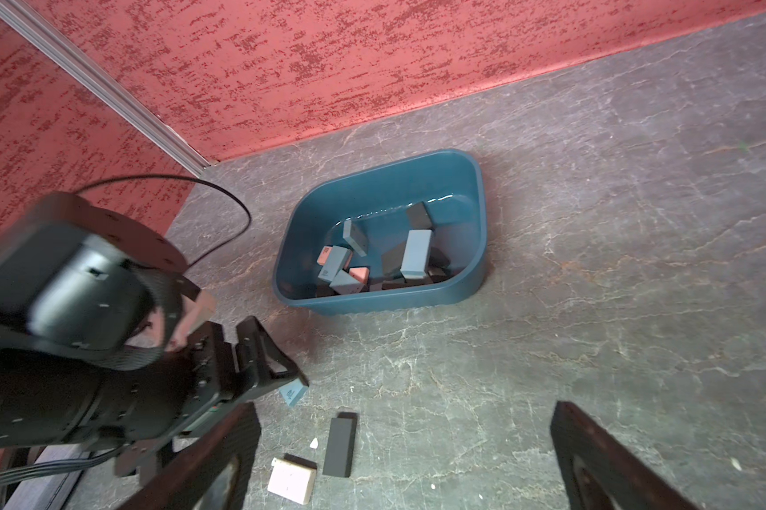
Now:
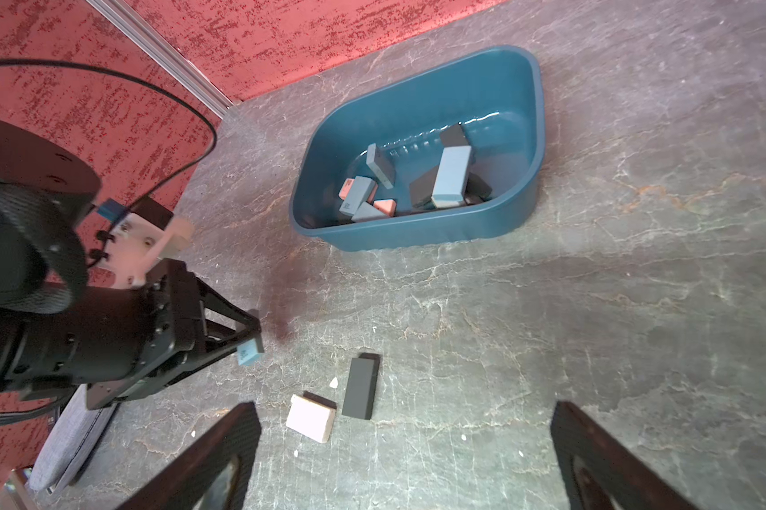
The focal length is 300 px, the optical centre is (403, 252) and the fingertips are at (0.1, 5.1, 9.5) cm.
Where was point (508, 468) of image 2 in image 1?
out of view
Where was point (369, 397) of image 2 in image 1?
[348, 455]
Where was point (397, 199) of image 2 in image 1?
[370, 266]
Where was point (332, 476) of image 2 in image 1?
out of view
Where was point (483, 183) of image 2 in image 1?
[443, 255]
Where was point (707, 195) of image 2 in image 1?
[608, 271]
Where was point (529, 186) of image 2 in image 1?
[479, 264]
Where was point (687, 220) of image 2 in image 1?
[596, 291]
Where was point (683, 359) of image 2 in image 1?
[597, 404]
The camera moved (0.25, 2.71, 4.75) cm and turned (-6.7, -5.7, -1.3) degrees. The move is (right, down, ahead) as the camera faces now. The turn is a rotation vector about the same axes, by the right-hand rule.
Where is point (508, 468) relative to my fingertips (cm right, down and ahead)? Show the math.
Match in image 1: out of view, so can't triangulate
Depth ≈ 19.6 cm
Right of the camera ≈ 6.8 cm
Down from the camera ≈ 13.2 cm
Offset = (right, down, depth) - fingertips = (6.8, 13.2, 19.6) - (0.1, 5.1, 9.5) = (6.7, 8.1, 10.1) cm
Is that point where the fingertips would close? no
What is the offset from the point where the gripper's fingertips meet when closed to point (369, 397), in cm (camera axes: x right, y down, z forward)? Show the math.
Match in image 1: (348, 455)
Lens distortion: small
With the camera's turn undone = (348, 455) rotated by (6.7, 5.7, 1.3) degrees = (377, 404)
Parallax in x = 377 - 369 = 8 px, too small to triangulate
Depth ≈ 25.0 cm
Right of the camera ≈ -2.9 cm
Down from the camera ≈ 11.3 cm
Offset = (right, down, depth) - fingertips = (-2.9, 11.3, 25.0) - (0.1, 5.1, 9.5) = (-3.0, 6.2, 15.5) cm
Is that point where the fingertips would close? no
